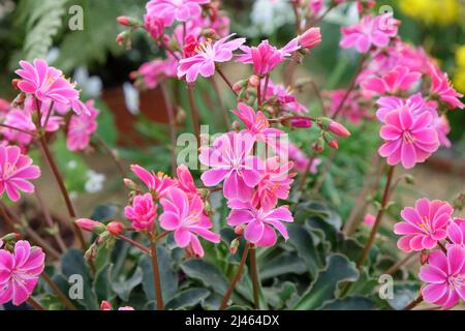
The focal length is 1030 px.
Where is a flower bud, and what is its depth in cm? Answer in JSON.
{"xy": [90, 226], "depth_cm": 46.2}
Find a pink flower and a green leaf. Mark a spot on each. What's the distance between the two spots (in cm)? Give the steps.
Pink flower: at (186, 220), depth ≈ 43.9 cm
Green leaf: at (328, 282), depth ≈ 57.5 cm
Gap across the image ≈ 8.4 cm
Depth gap = 57.5 − 43.9 = 13.6 cm
Distance = √(gap across the image² + depth gap²) = √(8.4² + 13.6²) = 16.0 cm
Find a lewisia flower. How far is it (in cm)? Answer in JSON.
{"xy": [48, 84], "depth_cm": 47.7}
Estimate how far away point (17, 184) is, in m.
0.486
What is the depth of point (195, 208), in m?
0.440
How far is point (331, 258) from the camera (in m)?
0.579
